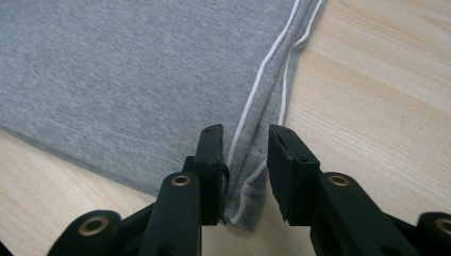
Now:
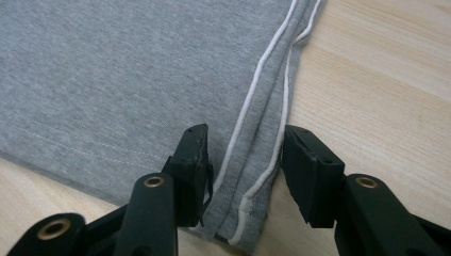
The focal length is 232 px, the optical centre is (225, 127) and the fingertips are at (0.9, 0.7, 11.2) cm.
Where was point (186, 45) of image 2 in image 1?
[195, 47]
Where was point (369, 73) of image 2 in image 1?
[360, 76]
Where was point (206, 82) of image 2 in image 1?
[213, 81]
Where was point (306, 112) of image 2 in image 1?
[302, 110]
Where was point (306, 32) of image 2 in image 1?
[304, 38]
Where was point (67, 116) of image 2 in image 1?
[87, 109]
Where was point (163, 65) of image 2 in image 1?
[174, 65]
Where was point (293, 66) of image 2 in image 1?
[291, 69]
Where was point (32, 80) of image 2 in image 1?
[54, 75]
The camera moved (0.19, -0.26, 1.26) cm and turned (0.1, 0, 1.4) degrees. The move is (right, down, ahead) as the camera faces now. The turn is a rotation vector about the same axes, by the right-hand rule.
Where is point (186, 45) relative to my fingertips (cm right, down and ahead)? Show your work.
In image 1: (195, 47)
Lens distortion: small
Corrected for the turn = (195, 47) rotated by (-0.1, 0, -1.4) degrees = (193, 48)
Disparity in x = 193 − 186 = 7 px, too small to triangulate
Depth ≈ 13.8 cm
Right of the camera = (x − centre x) × depth ÷ focal length = (186 − 225) × 13.8 ÷ 232 = -2.3 cm
Down from the camera = (y − centre y) × depth ÷ focal length = (45 − 127) × 13.8 ÷ 232 = -4.9 cm
Offset = (right, down, depth) − fingertips = (-2.3, -4.9, 13.8) − (0.9, 0.7, 11.2) = (-3.2, -5.6, 2.6) cm
If I closed now, would that point be between the fingertips? no
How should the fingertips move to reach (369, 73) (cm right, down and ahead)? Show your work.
In image 1: (360, 76)
Lens distortion: small
Corrected for the turn = (360, 76) rotated by (-0.1, 0, -1.4) degrees = (359, 73)
Disparity in x = 359 − 369 = -10 px
Pixels from centre = 359 − 225 = 134 px
Depth = (focal length × move right − pixels from centre × move ahead) ÷ disparity = (232 × 0.19 − 134 × 1.26) ÷ (-10) = (44.08 − 168.84) ÷ (-10) = -124.76 ÷ (-10) = 12.5 cm
Right of the camera ≈ 7.9 cm
Down from the camera ≈ -3.0 cm
Offset = (right, down, depth) − fingertips = (7.9, -3.0, 12.5) − (0.9, 0.7, 11.2) = (7.0, -3.7, 1.3) cm
If I closed now, would that point be between the fingertips? no
